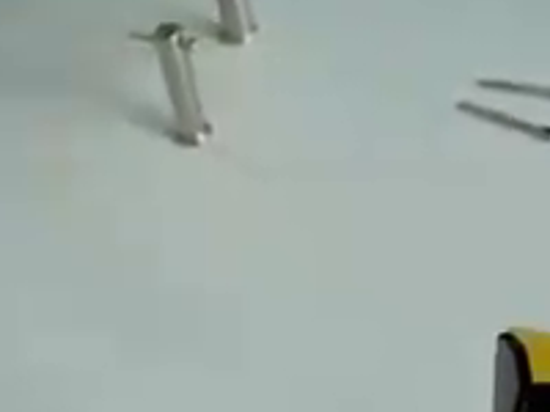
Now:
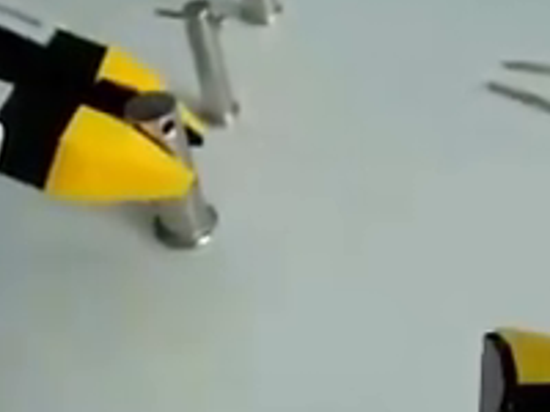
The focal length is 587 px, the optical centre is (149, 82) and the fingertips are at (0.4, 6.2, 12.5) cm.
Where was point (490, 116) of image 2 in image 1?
[464, 134]
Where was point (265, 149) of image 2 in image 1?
[241, 166]
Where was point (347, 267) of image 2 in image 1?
[322, 283]
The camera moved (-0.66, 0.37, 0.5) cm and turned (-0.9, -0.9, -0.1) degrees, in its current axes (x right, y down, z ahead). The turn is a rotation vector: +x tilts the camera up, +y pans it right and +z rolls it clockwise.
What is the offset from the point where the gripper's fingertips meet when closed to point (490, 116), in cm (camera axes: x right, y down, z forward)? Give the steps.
Same point in image 1: (464, 134)
Lens distortion: too large to triangulate
Depth by eye ≈ 23.7 cm
Right of the camera ≈ 15.6 cm
Down from the camera ≈ 1.6 cm
From the fingertips = (right, down, depth) − fingertips = (15.6, 1.6, 23.7) − (0.4, 6.2, 12.5) = (15.2, -4.6, 11.2) cm
If I closed now, would that point be between the fingertips? no
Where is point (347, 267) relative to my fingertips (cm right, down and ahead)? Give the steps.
Same point in image 1: (322, 283)
Lens distortion: too large to triangulate
Depth by eye ≈ 19.8 cm
Right of the camera ≈ 7.2 cm
Down from the camera ≈ 6.8 cm
From the fingertips = (right, down, depth) − fingertips = (7.2, 6.8, 19.8) − (0.4, 6.2, 12.5) = (6.8, 0.6, 7.3) cm
If I closed now, would that point be between the fingertips? no
